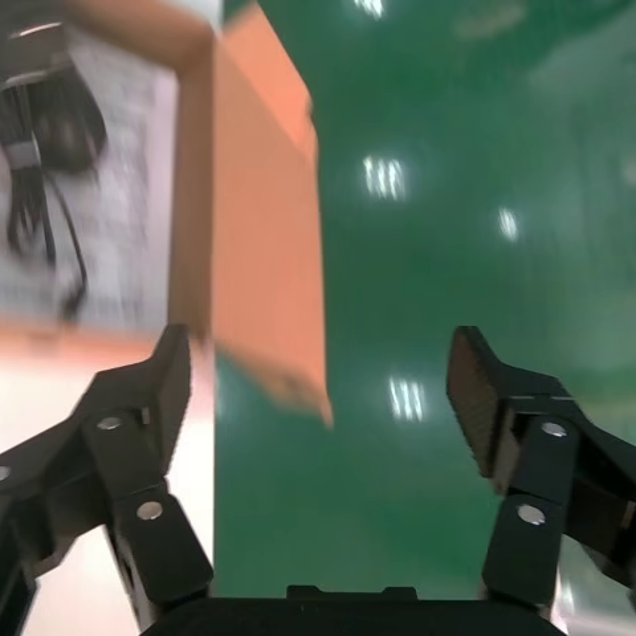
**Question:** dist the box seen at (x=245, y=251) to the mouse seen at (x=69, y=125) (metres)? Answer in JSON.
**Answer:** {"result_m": 0.140}

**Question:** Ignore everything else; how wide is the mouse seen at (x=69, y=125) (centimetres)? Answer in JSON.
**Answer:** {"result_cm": 4.5}

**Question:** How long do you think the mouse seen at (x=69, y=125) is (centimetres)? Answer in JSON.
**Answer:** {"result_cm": 6.3}

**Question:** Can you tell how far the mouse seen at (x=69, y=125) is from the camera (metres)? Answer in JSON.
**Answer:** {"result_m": 0.369}

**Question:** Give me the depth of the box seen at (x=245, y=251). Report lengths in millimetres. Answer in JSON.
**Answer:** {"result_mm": 409}

